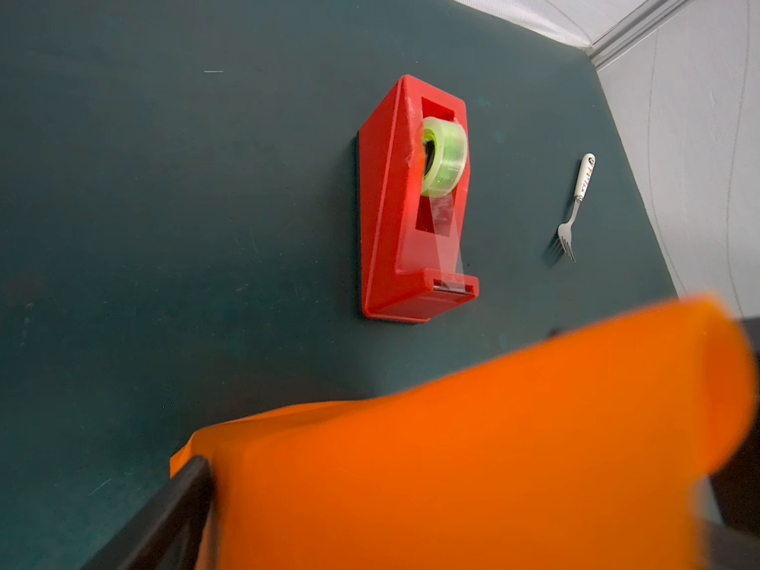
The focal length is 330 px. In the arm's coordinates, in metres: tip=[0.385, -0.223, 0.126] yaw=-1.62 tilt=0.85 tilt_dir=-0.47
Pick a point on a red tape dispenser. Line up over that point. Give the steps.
Red tape dispenser: pixel (413, 135)
Where the gripper would land: (247, 438)
Error right in the picture: about 0.079 m
Error up in the picture: about 0.173 m
Picture right, in the arm's axes = (cos(yaw), sin(yaw)) = (cos(-1.62), sin(-1.62)) = (-0.049, -0.999)
Picture up, in the arm's axes = (-sin(yaw), cos(yaw)) = (0.999, -0.049)
Move = error right * picture right + error up * picture up = 0.079 * (-0.049, -0.999) + 0.173 * (0.999, -0.049) = (0.169, -0.087) m
New position = tip + move = (0.385, -0.223) + (0.169, -0.087) = (0.554, -0.310) m
Length of the move = sqrt(0.169^2 + (-0.087)^2) = 0.190 m
Already lined up (within 0.02 m)? 0.190 >= 0.02, so no
